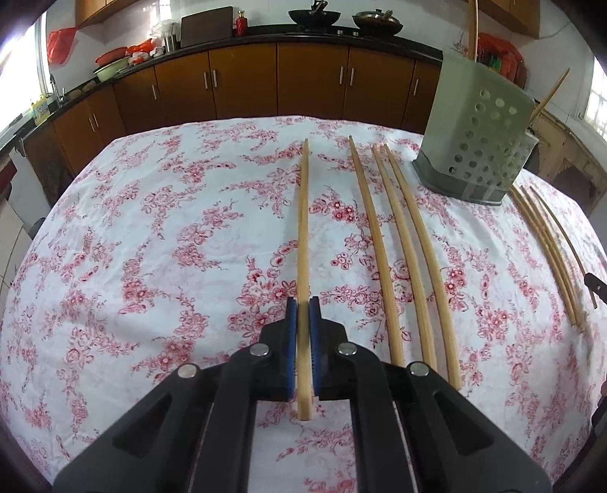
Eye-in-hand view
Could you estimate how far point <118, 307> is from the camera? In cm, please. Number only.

12.1

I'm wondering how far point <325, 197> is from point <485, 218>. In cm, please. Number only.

17.9

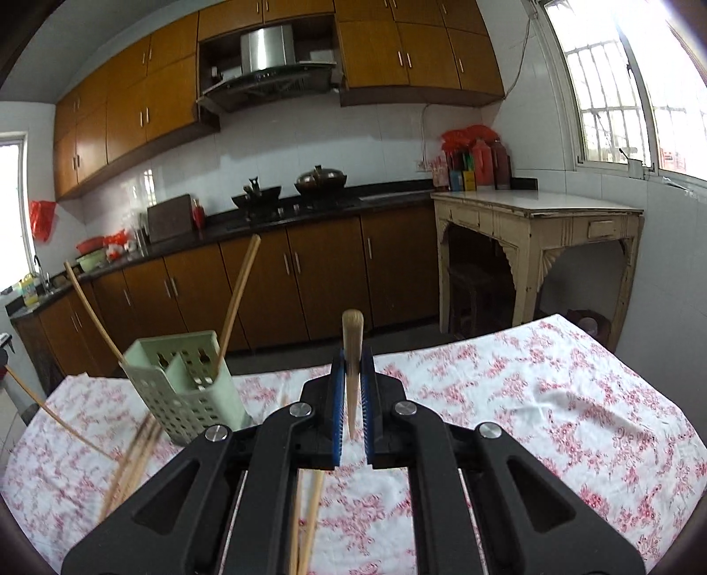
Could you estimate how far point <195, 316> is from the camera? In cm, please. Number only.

142.2

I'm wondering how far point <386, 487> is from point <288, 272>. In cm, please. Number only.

127.4

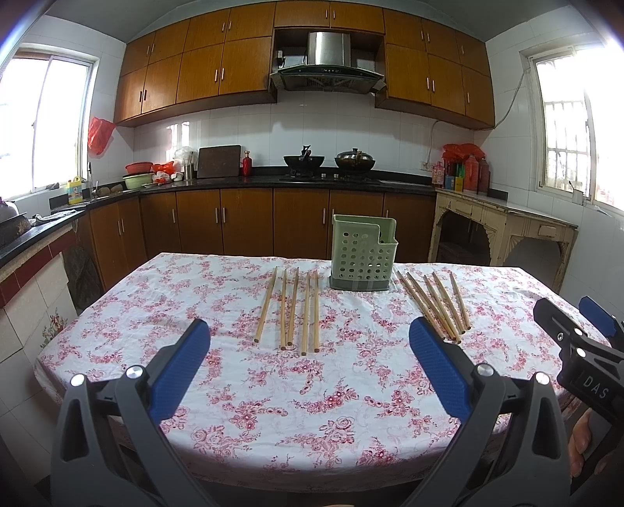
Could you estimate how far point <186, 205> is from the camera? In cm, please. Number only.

156.6

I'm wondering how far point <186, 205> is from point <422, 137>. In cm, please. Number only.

212.4

